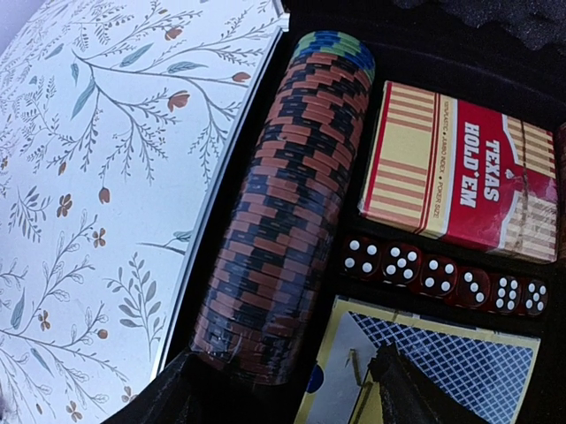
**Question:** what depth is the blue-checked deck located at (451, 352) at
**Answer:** 3.5 inches.

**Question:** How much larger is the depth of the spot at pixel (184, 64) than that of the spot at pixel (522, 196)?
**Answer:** 3.2 inches.

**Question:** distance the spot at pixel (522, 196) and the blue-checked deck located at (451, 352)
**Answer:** 2.8 inches.

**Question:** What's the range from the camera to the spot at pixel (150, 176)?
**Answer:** 6.3 inches.

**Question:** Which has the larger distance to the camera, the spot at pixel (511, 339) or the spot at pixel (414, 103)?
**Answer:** The spot at pixel (414, 103).

